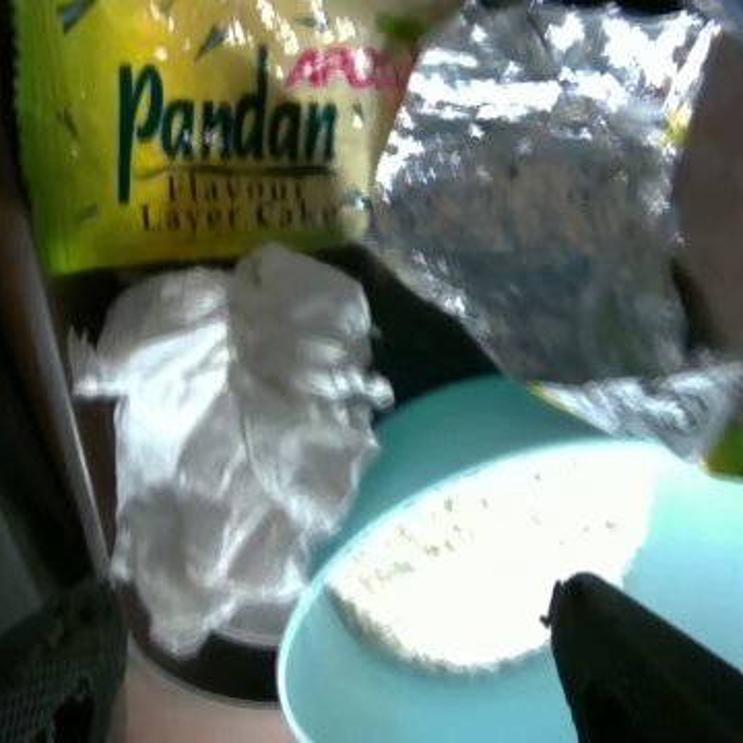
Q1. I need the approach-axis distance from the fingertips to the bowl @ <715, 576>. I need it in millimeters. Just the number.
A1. 59

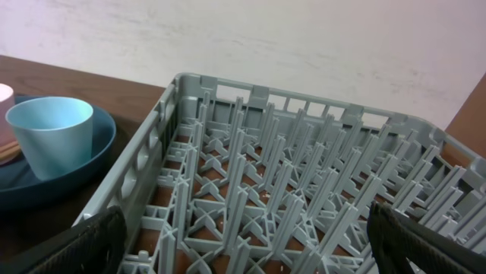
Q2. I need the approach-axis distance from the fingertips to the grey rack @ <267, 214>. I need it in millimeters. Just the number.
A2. 164

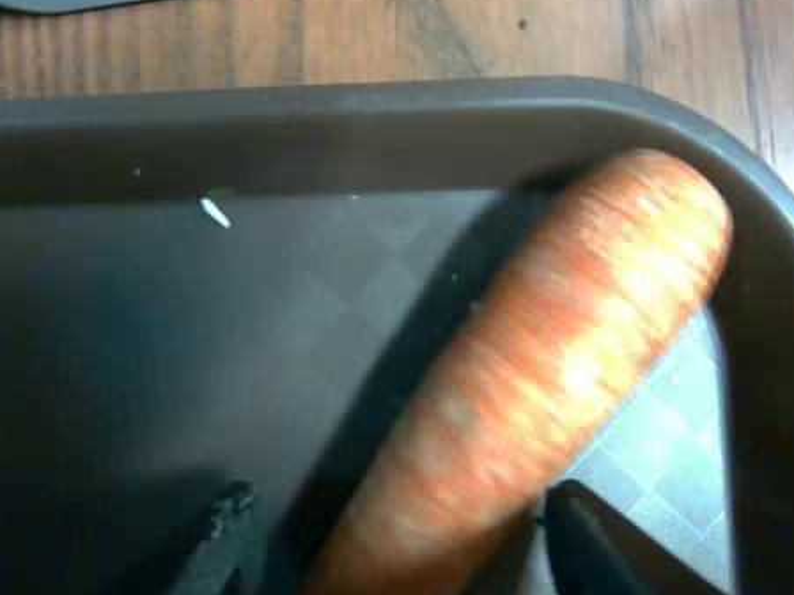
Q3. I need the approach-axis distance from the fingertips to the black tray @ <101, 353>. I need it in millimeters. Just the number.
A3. 20

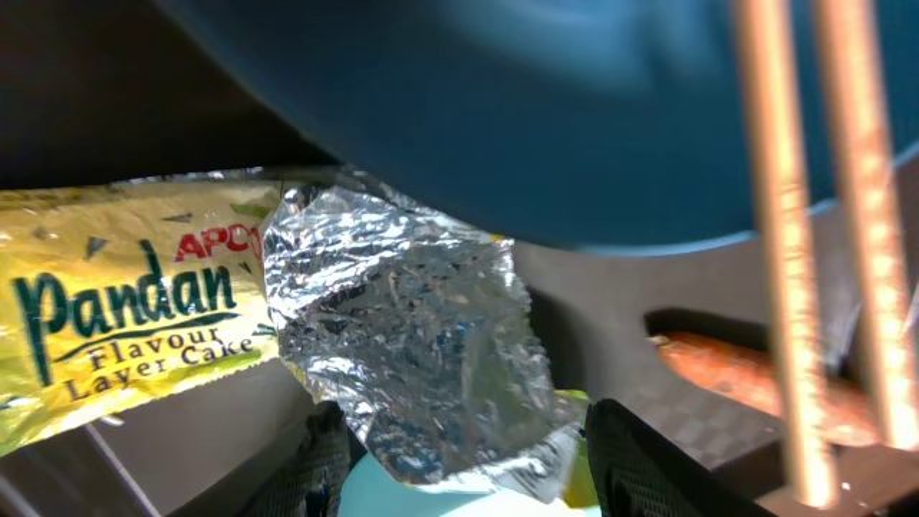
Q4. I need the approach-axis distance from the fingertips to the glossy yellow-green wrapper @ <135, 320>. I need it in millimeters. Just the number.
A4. 18

